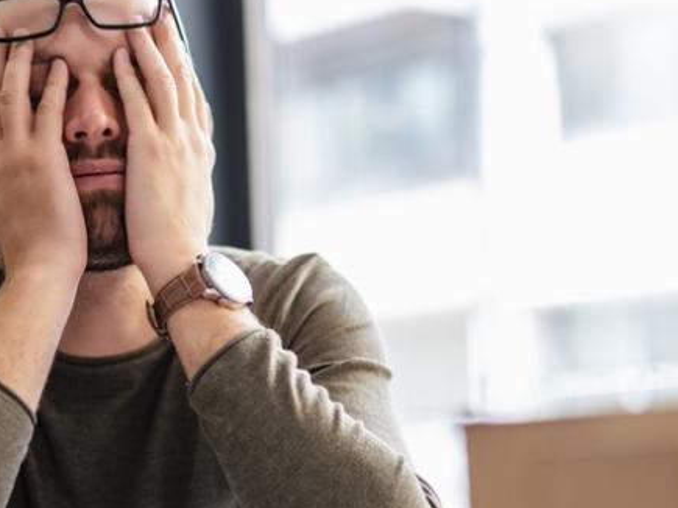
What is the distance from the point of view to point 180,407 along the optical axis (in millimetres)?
1565

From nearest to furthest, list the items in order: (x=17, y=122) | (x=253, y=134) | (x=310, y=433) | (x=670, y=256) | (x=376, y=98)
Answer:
1. (x=310, y=433)
2. (x=17, y=122)
3. (x=253, y=134)
4. (x=670, y=256)
5. (x=376, y=98)

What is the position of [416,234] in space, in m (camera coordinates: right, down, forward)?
(0.25, -0.06, 5.80)

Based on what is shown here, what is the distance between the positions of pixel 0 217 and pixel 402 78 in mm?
4805

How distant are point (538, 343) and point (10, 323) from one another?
4383mm

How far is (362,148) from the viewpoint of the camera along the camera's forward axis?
644 centimetres

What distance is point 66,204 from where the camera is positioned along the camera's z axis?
152 cm

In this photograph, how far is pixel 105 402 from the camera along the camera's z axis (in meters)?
1.56

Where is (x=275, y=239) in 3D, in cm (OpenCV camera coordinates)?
(-10, -2, 277)

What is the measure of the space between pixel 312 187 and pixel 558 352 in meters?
2.57

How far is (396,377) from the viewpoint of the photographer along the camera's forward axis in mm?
1599

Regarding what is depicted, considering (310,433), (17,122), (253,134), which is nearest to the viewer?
(310,433)

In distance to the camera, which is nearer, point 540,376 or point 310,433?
point 310,433

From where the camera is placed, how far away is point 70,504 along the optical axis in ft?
5.11

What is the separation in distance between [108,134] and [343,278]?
0.87ft

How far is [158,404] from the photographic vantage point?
157 centimetres

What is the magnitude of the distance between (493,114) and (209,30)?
1799 mm

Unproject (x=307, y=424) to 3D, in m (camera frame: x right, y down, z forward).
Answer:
(-0.02, 0.12, 1.31)

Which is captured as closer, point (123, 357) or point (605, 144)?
point (123, 357)

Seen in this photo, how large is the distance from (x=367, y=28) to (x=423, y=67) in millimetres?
665

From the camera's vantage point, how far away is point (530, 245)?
15.3 feet

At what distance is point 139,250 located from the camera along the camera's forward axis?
4.91ft

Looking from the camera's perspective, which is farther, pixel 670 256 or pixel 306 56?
pixel 670 256
